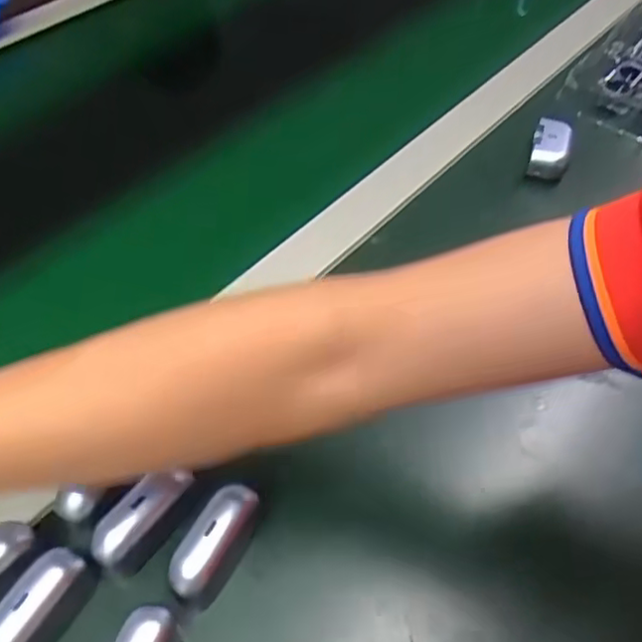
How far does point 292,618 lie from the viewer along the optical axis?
541mm

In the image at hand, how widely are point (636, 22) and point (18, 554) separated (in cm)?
71.9

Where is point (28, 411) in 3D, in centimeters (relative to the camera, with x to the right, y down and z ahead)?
(-11.0, 3.4, 24.2)

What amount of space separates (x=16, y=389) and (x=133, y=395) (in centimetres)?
4.6

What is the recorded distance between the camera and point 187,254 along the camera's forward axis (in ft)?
3.51

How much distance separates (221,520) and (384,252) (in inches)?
9.60

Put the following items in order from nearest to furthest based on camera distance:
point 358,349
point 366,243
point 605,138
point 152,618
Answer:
1. point 358,349
2. point 152,618
3. point 366,243
4. point 605,138

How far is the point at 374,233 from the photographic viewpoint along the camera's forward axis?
18.77 inches

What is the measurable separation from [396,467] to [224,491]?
10.9cm

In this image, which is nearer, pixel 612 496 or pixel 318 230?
pixel 612 496

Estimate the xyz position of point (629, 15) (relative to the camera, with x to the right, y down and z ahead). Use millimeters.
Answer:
(325, -322, 679)

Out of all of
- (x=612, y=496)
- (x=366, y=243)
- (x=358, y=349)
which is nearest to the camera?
(x=358, y=349)

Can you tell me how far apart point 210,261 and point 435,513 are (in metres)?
0.80

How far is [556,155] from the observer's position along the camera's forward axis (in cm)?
51.2

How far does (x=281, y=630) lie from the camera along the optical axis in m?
0.54

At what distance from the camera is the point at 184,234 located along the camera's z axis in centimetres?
103.1

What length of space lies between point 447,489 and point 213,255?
2.580ft

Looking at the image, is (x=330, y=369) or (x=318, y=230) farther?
(x=318, y=230)

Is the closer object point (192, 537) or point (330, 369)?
point (330, 369)

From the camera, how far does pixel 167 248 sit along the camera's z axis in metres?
1.04

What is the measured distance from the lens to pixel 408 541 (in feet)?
1.28

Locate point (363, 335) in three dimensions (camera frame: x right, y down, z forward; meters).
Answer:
(0.016, 0.006, 0.249)

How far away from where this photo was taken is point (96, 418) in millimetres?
245
